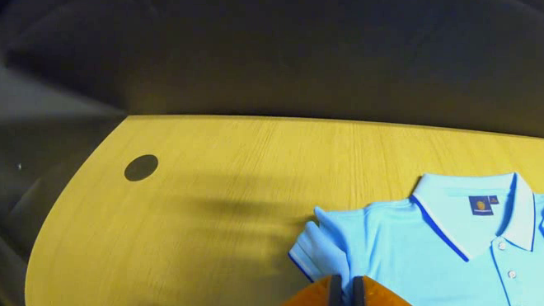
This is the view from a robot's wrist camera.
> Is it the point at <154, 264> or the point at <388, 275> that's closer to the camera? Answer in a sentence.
Of the point at <154, 264> and the point at <388, 275>, the lower depth value goes to the point at <388, 275>.
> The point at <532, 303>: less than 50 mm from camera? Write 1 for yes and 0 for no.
0
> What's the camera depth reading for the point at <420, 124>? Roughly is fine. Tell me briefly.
The depth of the point at <420, 124> is 337 mm.
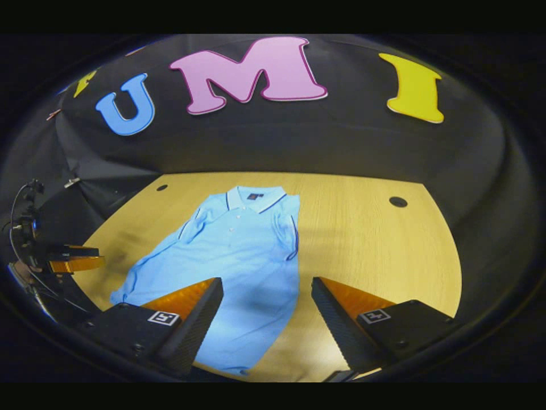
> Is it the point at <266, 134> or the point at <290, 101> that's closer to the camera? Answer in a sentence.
Of the point at <266, 134> and the point at <290, 101>, the lower depth value goes to the point at <290, 101>.
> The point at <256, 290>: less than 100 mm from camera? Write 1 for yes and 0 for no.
0
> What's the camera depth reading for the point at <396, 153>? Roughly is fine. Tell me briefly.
The depth of the point at <396, 153> is 430 mm.
